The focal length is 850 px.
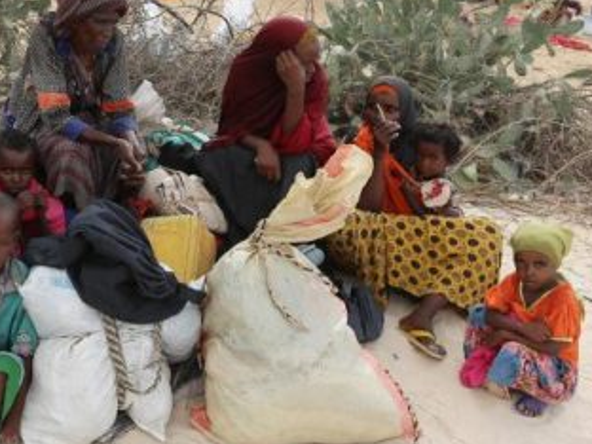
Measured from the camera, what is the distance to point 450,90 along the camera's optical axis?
521 centimetres

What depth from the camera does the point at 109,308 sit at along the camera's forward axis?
248cm

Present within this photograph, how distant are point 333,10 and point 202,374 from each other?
3653 millimetres

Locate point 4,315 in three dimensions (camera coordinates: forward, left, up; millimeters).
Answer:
(2503, 855, -276)

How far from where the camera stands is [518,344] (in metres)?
2.83

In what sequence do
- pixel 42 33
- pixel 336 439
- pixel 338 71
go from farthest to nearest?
1. pixel 338 71
2. pixel 42 33
3. pixel 336 439

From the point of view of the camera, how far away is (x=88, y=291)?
8.16 ft

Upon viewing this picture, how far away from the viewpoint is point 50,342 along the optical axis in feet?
8.24

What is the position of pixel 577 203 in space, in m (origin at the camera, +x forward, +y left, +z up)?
(4.79, -1.58, 0.10)

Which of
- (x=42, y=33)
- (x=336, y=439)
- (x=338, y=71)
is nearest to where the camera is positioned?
(x=336, y=439)

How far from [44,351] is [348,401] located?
0.90 meters

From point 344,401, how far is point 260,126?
130 centimetres

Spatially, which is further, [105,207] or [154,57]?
[154,57]

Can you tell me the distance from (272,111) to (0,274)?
1.30m

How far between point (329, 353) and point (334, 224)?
40 cm

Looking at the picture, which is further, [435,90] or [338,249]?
[435,90]

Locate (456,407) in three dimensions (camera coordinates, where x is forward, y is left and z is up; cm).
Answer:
(286, -53, -62)

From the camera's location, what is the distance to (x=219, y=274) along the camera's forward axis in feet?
8.76

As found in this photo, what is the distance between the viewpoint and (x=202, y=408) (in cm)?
265

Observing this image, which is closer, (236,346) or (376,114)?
(236,346)

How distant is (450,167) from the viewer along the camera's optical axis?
16.0 feet

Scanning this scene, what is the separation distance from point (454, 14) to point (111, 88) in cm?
303

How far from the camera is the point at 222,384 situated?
2.56 meters
